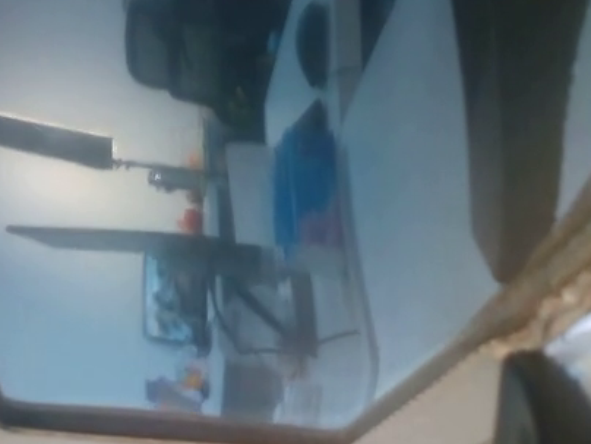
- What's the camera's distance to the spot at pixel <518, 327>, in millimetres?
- Looks like 133 mm.
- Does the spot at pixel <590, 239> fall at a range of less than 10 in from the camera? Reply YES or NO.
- YES.
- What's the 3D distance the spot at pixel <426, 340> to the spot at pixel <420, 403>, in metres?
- Estimated: 0.031 m.
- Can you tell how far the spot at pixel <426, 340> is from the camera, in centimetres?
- It's 14.3 cm away.
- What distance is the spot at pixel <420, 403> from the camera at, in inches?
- Roughly 6.7 in.
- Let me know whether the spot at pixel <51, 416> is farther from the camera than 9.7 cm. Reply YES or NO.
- YES.
